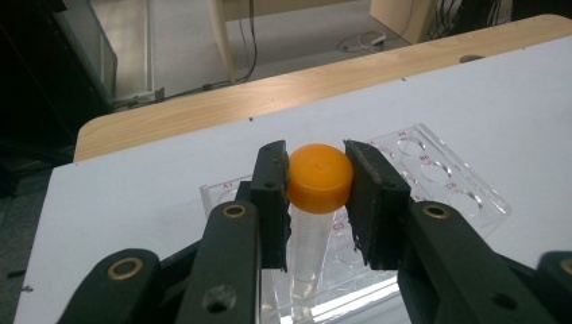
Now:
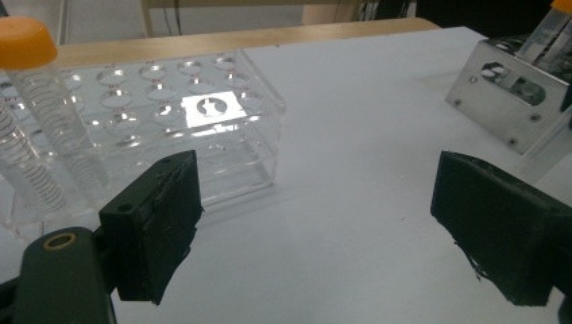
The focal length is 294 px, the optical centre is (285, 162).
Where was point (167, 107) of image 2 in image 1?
hidden
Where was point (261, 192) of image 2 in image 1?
hidden
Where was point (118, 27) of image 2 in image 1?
[193, 40]
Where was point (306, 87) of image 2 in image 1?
[452, 132]
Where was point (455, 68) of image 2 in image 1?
out of view
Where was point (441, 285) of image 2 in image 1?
out of view
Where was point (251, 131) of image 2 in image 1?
hidden
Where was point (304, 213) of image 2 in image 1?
hidden
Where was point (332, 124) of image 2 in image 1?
[497, 182]
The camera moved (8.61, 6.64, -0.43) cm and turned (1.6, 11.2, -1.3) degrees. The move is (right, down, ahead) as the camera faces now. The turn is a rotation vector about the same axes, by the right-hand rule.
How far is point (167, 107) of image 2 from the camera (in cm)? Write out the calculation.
Same point in image 1: hidden, so can't triangulate
Depth ≈ 16.8 cm
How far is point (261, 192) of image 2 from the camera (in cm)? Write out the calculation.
Same point in image 1: hidden, so can't triangulate
Depth ≈ 22.1 cm
